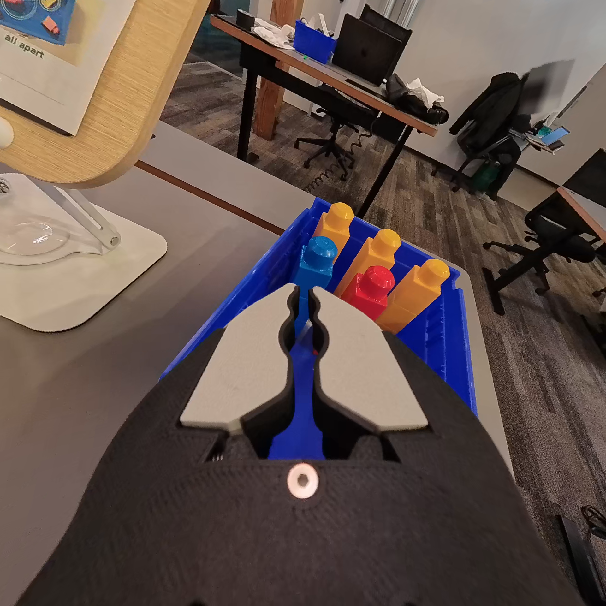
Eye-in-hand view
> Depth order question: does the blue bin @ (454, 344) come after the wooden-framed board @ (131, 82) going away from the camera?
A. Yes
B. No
A.
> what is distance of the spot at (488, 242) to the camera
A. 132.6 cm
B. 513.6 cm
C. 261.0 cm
C.
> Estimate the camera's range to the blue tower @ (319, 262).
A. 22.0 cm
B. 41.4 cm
A.
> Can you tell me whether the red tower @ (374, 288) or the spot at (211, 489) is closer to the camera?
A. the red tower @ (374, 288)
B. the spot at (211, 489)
B.
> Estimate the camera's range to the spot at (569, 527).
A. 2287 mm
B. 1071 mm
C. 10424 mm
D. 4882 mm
B.
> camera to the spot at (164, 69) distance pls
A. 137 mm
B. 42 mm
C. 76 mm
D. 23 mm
A.
